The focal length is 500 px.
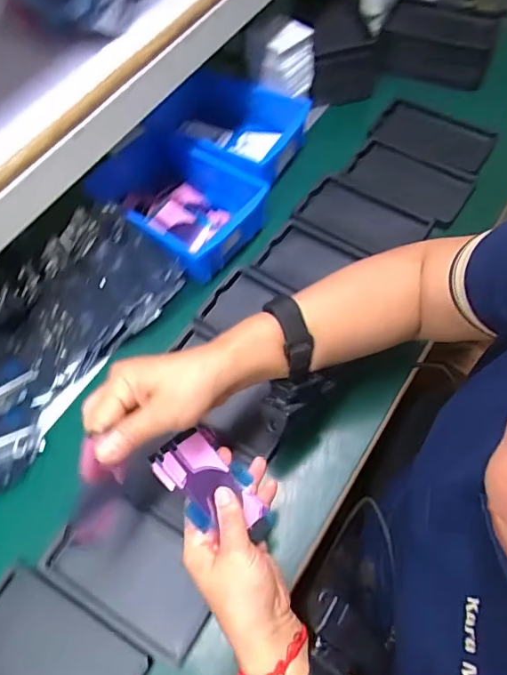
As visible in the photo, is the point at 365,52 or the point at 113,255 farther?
the point at 365,52

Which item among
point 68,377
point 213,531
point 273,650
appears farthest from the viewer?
point 68,377

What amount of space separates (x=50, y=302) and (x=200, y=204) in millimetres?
232

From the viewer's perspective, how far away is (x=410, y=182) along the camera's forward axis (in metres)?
0.663

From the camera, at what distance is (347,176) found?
0.663 metres

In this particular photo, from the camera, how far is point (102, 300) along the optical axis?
1.842 feet

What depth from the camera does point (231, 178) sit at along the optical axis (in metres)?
0.620

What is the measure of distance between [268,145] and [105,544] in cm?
56.9

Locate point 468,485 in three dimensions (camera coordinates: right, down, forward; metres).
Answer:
(0.133, 0.091, 0.301)

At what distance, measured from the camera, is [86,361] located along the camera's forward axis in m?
0.549

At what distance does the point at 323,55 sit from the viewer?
686 mm

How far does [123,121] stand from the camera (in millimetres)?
888

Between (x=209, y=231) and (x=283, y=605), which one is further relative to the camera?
(x=209, y=231)

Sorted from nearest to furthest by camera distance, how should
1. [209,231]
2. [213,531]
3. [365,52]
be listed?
[213,531]
[209,231]
[365,52]

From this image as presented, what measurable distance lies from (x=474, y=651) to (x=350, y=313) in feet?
0.813

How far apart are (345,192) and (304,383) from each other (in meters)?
0.339

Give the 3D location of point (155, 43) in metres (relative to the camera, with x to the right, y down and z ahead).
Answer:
(-0.090, -0.268, 0.468)

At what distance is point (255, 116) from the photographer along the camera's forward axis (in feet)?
2.362

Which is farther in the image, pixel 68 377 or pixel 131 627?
pixel 68 377

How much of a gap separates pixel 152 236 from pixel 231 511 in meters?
0.332

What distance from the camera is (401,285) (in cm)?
42.4

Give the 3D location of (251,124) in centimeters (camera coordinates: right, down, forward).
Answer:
(-0.3, -30.1, 71.9)

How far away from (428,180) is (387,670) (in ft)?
1.860
